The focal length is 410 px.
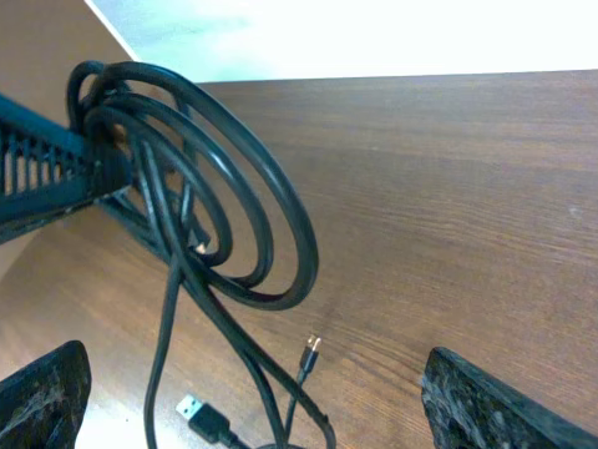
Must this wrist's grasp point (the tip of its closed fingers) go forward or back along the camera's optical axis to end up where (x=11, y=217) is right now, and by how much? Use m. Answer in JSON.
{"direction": "forward", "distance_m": 0.048}

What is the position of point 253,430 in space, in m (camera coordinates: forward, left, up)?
(0.413, 0.047, -0.212)

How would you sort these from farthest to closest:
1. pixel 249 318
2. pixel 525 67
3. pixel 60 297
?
pixel 60 297, pixel 525 67, pixel 249 318

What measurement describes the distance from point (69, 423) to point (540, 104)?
0.557 metres

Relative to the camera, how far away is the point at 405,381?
0.384 m

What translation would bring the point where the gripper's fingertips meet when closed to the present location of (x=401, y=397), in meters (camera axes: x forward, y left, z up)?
(0.283, -0.102, -0.122)

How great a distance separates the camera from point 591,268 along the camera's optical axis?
1.235 feet

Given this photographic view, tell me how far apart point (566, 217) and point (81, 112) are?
1.400 ft

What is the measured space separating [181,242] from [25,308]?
73.7 cm

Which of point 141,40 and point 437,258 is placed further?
point 141,40

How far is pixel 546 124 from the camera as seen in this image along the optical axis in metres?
0.475

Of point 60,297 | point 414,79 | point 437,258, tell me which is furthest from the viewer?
point 60,297

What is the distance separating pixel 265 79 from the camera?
0.782 metres

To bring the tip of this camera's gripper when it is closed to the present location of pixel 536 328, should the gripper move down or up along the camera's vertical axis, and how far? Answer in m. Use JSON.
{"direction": "down", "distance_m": 0.055}

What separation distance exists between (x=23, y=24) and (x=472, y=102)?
826 mm

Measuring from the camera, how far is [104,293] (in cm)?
63.3

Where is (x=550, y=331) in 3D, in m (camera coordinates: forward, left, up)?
(0.362, -0.211, -0.090)

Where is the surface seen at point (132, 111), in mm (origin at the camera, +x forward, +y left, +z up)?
(149, 64, 43)

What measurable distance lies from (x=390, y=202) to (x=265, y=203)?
0.595 feet

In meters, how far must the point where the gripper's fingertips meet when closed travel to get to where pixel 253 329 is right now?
0.400

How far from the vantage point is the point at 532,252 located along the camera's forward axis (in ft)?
1.325

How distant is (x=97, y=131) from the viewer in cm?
16.9

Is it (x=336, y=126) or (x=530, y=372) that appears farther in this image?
(x=336, y=126)

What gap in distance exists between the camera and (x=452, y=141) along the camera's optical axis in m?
0.515

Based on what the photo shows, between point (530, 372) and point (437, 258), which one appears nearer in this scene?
point (530, 372)

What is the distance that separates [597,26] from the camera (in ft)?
1.497

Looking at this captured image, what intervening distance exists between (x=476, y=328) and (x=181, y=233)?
0.324 metres
